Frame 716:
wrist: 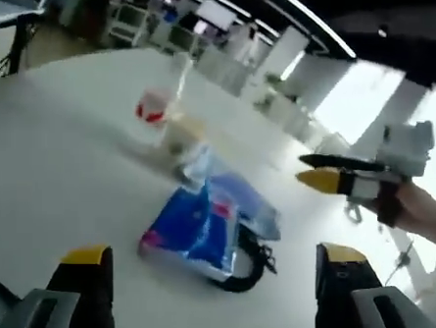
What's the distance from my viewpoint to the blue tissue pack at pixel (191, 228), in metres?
0.240 m
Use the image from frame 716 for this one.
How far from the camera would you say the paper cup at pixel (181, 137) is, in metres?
0.316 m
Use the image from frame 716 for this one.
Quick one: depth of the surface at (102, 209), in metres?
0.219 m
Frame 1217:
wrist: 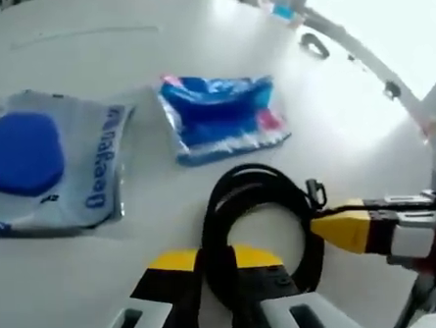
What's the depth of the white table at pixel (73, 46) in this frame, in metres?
0.217 m
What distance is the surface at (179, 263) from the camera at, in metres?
0.091 m
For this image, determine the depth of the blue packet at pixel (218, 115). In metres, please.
0.191 m
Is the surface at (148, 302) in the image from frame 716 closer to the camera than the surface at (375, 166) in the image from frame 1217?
Yes
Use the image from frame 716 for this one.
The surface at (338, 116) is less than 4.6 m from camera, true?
Yes
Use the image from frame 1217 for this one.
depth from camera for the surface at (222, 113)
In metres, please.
0.192 m
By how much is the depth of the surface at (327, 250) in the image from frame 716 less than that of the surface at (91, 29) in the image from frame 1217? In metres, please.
0.163 m
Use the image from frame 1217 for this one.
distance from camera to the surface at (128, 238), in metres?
0.116 m
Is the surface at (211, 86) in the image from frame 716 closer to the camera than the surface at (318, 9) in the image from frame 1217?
Yes
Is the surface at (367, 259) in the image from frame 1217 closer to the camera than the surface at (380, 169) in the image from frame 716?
Yes
